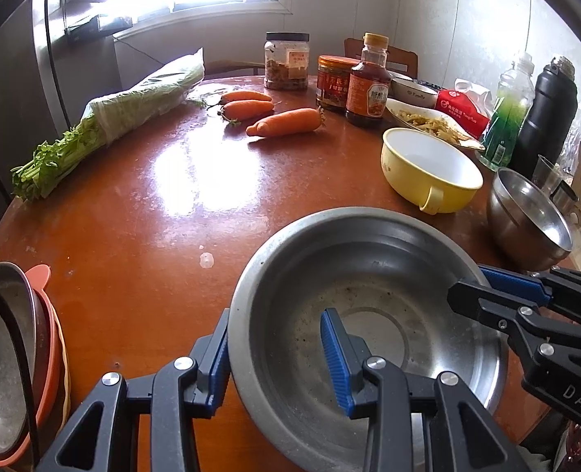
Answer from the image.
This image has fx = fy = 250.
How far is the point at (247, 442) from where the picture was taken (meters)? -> The depth is 0.094 m.
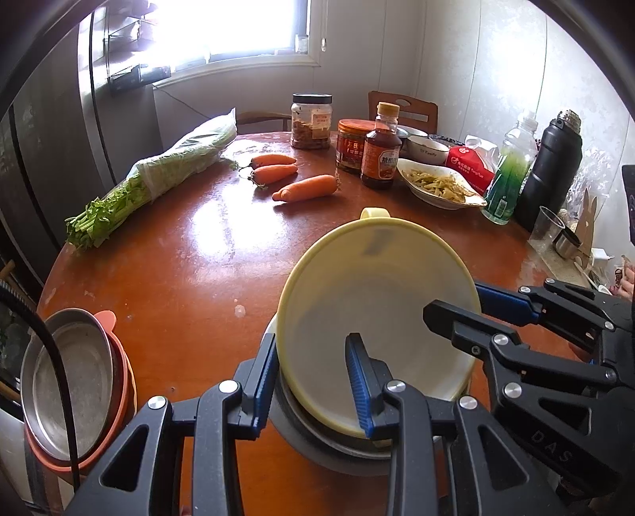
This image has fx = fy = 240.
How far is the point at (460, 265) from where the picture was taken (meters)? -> The depth is 0.119 m.
